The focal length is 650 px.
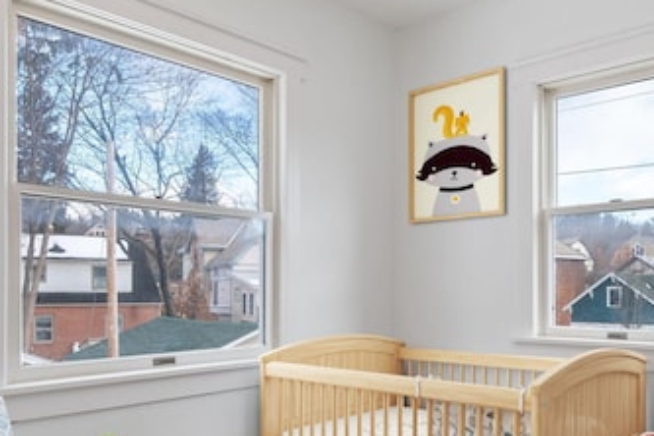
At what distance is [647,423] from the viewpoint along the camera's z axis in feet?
7.90

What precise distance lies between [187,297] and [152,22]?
1091 millimetres

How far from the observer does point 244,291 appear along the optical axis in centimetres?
304

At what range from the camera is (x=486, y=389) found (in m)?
2.01

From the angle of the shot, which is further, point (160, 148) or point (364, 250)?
point (364, 250)

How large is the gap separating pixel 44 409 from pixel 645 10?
2.71m

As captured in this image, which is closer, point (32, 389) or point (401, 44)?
point (32, 389)

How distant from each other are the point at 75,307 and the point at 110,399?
14.2 inches

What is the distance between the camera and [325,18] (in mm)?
3352

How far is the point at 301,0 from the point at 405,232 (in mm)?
1256

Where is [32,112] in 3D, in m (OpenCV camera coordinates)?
(-1.00, -0.35, 2.53)

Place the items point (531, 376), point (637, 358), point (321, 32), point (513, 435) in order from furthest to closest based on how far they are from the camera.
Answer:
1. point (321, 32)
2. point (531, 376)
3. point (637, 358)
4. point (513, 435)

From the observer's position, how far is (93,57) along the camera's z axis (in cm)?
269

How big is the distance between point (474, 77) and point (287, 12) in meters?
0.93

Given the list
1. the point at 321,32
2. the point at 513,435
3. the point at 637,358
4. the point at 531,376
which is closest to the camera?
the point at 513,435

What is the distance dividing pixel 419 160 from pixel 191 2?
4.32 feet

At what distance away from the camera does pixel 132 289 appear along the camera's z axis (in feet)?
8.90

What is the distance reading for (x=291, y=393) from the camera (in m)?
2.76

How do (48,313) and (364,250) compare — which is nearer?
(48,313)

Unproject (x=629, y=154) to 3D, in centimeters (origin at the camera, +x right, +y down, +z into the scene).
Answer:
(131, -28, 269)

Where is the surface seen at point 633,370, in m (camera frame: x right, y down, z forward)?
(1.16, 0.57, 2.29)

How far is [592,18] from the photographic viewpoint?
2.75m

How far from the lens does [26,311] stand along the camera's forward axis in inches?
96.6
